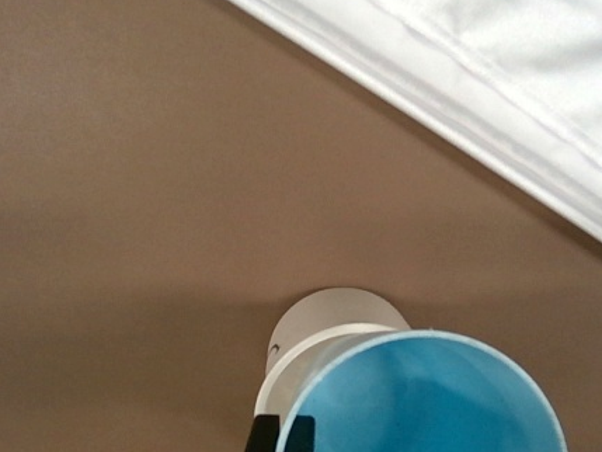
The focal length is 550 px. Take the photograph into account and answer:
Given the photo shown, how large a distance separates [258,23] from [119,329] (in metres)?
0.190

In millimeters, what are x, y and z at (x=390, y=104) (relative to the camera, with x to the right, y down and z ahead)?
(50, -67, 305)

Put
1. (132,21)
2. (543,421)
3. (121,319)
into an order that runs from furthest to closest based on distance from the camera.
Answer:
(121,319)
(132,21)
(543,421)

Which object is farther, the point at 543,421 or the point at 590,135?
the point at 590,135

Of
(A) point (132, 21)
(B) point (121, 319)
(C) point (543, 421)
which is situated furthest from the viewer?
(B) point (121, 319)

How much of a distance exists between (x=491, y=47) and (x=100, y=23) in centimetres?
21.1

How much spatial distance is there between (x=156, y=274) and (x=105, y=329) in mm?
45

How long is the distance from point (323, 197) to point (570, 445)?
8.96 inches

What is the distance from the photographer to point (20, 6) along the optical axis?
29.4cm

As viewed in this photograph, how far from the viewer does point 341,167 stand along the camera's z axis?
1.016ft

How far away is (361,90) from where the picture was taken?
304mm

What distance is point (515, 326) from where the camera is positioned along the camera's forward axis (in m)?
0.325

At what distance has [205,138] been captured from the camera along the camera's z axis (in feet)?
1.002

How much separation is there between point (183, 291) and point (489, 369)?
196 millimetres

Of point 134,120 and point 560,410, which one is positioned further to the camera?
point 560,410

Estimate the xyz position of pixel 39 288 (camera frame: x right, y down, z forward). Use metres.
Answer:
(-0.150, 0.036, 0.314)

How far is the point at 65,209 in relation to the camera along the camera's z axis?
309 mm

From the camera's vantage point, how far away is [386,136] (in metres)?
0.308

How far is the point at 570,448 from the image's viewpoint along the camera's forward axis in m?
0.338

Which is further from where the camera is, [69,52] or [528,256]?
[528,256]

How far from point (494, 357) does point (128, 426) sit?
0.251m

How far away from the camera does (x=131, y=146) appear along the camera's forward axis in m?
0.305

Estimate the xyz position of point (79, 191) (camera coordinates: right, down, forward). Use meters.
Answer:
(-0.124, -0.019, 0.308)
